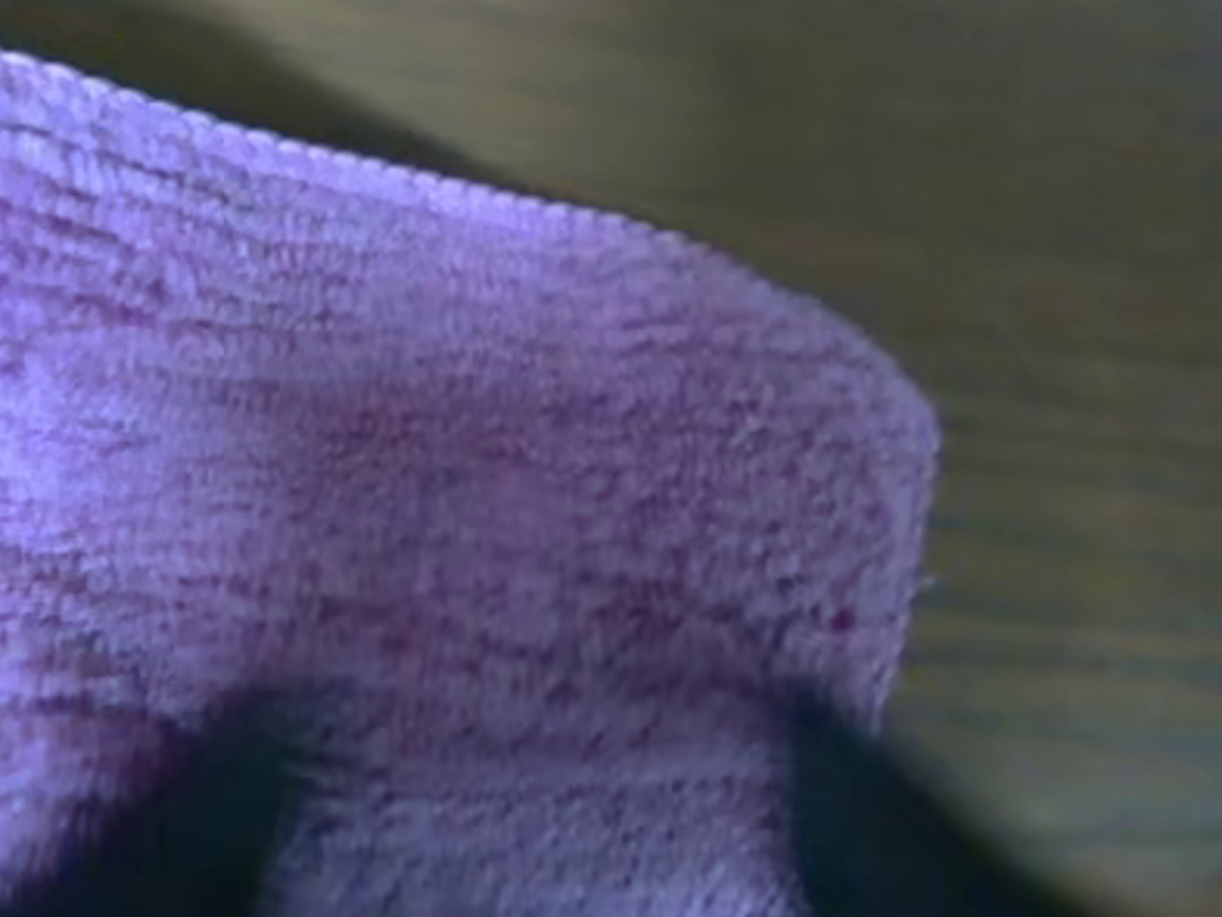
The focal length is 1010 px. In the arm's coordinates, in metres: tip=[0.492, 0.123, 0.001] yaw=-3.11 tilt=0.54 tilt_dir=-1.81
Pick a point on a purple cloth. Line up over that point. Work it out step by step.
Purple cloth: at (82, 408)
Spot straight below the gripper: (507, 749)
Offset right in the image ~ -0.040 m
Offset up in the image ~ 0.032 m
Image right, in the arm's axes = (cos(yaw), sin(yaw)) = (cos(-3.11), sin(-3.11)) = (-1.000, -0.032)
Image up, in the arm's axes = (-sin(yaw), cos(yaw)) = (0.032, -1.000)
Move = offset right * image right + offset up * image up = -0.040 * (-1.000, -0.032) + 0.032 * (0.032, -1.000) = (0.041, -0.031) m
Target = tip + move = (0.492, 0.123) + (0.041, -0.031) = (0.533, 0.092) m
Length of the move = sqrt(0.041**2 + (-0.031)**2) = 0.051 m
Already lined up (within 0.02 m)? 0.051 >= 0.02, so no
